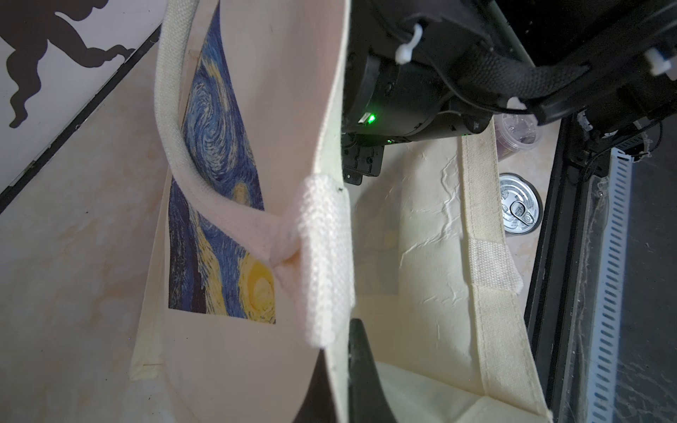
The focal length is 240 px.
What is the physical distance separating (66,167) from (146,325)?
24.8 cm

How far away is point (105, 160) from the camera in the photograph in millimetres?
345

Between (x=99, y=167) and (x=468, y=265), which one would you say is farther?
(x=99, y=167)

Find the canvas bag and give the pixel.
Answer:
[421, 256]

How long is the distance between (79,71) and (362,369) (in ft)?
1.838

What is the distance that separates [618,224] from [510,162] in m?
0.184

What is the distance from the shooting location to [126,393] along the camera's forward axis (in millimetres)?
272

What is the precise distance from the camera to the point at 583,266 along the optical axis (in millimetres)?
350

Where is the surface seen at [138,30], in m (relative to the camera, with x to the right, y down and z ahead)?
(-0.357, -0.285, 0.416)

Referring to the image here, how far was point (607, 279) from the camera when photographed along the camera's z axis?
1.138 feet

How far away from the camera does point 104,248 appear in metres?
0.312

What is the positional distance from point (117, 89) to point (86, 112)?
2.45 inches

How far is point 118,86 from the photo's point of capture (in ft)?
1.240

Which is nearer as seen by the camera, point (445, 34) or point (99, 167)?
point (445, 34)

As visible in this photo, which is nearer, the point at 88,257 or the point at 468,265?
the point at 468,265

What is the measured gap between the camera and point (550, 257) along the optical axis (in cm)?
35.4

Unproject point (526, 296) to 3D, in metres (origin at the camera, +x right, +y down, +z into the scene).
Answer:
(0.264, 0.124, 0.336)

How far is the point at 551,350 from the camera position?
31.8cm
